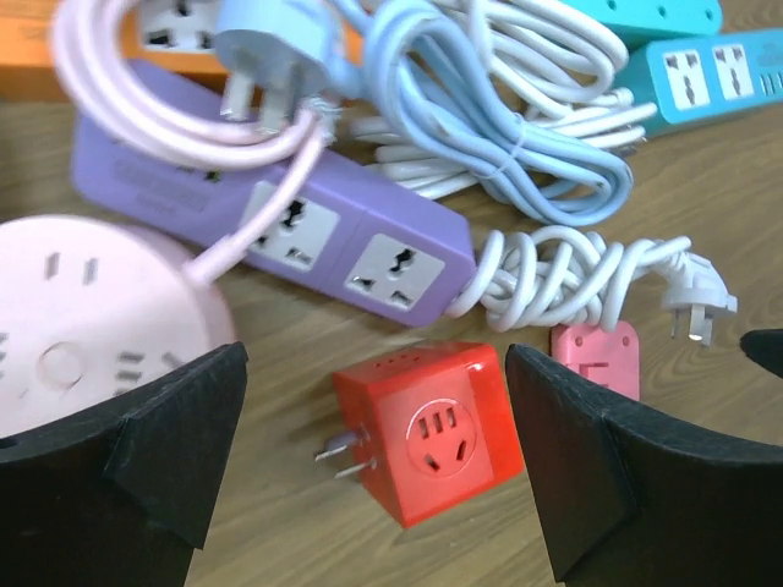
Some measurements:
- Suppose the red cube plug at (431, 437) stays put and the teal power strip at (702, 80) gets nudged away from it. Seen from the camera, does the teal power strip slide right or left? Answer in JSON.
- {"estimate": "right"}
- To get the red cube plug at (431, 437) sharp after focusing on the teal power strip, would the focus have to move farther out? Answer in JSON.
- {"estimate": "no"}
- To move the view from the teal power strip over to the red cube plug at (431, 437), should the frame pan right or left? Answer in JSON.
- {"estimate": "left"}
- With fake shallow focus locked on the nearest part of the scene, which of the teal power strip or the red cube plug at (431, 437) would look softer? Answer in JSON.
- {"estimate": "the teal power strip"}
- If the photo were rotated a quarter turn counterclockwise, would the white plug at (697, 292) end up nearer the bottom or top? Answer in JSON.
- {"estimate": "top"}
